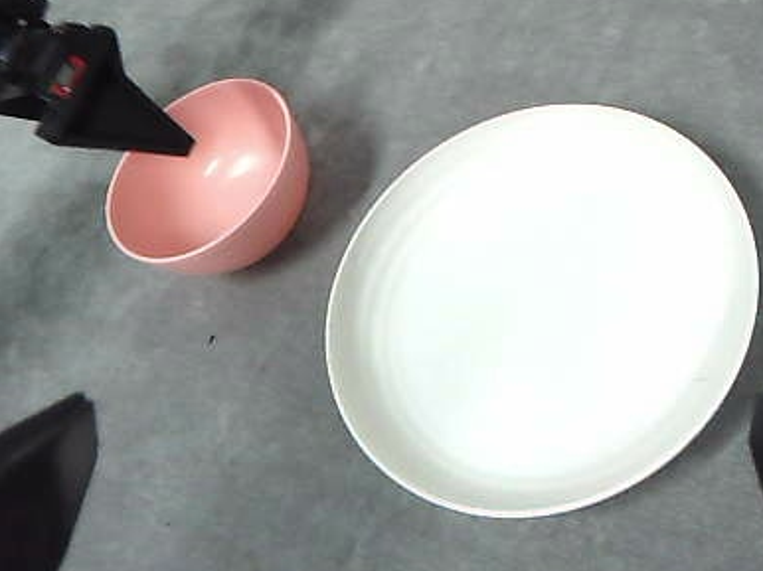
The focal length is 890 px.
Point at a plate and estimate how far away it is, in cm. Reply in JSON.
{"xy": [546, 309], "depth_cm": 41.2}
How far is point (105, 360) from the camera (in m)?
0.522
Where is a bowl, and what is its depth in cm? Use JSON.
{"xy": [220, 180], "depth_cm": 54.3}
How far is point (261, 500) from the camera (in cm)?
42.9
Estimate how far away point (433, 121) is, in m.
0.514
